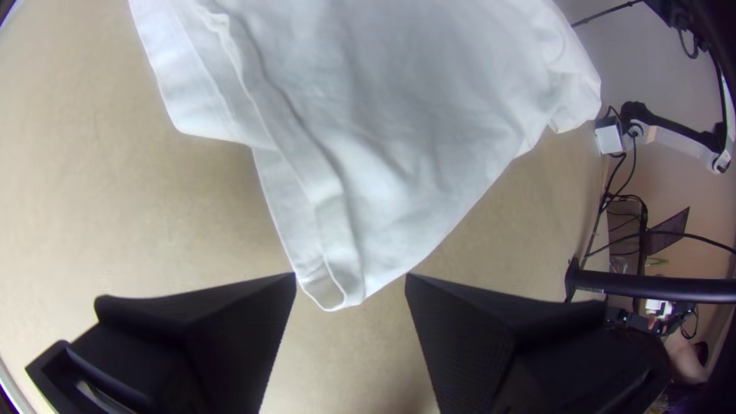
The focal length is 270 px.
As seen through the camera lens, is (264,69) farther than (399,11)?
No

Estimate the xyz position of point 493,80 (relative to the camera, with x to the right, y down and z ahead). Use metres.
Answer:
(0.127, -0.116, 0.187)

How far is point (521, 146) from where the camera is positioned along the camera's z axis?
0.202 meters

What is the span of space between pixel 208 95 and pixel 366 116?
0.091 m

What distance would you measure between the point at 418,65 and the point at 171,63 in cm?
16.6

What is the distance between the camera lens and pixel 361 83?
149 millimetres

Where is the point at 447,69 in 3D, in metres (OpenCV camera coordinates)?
(0.076, -0.112, 0.175)

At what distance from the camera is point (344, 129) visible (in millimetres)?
140

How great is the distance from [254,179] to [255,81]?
5.5cm

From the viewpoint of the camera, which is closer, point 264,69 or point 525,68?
point 264,69

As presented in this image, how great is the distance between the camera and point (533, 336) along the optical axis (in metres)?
0.038

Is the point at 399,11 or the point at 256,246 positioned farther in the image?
the point at 399,11

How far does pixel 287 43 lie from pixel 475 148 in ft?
0.480

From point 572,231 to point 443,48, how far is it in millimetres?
286

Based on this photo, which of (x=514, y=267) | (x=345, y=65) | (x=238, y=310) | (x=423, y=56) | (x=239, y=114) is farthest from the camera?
(x=514, y=267)

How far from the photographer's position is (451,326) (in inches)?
2.70

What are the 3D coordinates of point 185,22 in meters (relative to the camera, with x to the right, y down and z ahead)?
(-0.105, -0.121, 0.111)

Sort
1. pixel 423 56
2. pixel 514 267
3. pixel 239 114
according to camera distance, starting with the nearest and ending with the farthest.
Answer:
pixel 239 114
pixel 423 56
pixel 514 267

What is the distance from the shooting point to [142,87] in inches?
4.15

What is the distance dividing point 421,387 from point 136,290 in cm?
20.3

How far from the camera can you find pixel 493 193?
0.192 meters

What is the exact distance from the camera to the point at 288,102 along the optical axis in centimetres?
13.4

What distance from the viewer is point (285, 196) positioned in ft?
0.442
